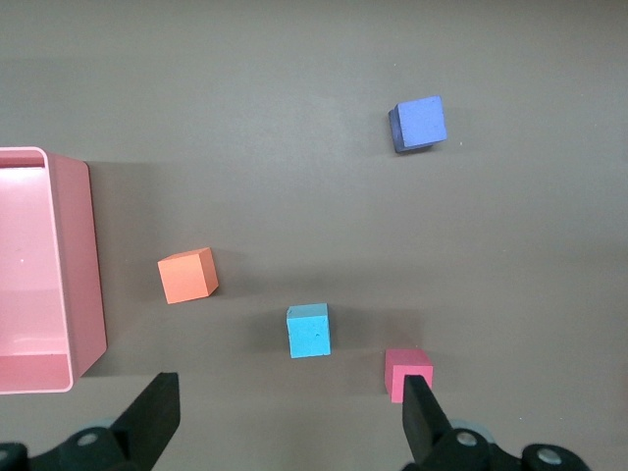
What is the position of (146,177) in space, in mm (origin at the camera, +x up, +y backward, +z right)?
(94, -570, -256)

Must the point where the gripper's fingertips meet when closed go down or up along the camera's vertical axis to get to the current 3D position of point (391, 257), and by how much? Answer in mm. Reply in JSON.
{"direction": "up", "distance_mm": 35}

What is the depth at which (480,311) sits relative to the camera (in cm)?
60.3

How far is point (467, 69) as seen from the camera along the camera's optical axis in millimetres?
555

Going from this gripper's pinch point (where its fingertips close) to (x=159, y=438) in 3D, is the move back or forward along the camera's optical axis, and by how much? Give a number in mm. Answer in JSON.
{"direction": "back", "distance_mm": 31}

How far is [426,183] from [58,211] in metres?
0.508

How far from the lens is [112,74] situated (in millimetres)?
551

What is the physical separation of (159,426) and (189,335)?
50.1 centimetres

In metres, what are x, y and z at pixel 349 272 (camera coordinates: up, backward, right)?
(-0.051, -0.592, 0.051)

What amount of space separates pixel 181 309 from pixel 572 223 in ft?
2.054

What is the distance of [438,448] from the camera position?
0.104 meters

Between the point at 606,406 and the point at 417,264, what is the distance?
15.92 inches

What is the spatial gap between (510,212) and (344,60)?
1.115 ft

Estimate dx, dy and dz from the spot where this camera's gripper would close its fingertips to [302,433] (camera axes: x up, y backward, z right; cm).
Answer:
(-25.8, -46.2, -1.3)

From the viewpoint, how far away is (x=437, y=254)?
59.0 cm

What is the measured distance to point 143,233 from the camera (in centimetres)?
58.1

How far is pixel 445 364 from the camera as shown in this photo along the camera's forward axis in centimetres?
61.4

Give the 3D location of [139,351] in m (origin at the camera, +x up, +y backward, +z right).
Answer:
(-0.179, -0.605, -0.284)

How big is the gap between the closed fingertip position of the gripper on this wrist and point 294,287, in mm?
431

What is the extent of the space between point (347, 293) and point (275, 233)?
14.8 centimetres

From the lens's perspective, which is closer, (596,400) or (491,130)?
(491,130)

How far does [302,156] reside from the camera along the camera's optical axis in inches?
22.40

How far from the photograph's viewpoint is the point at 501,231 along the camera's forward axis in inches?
23.09

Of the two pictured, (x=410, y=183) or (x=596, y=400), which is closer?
(x=410, y=183)

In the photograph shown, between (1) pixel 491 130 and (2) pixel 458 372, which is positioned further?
(2) pixel 458 372
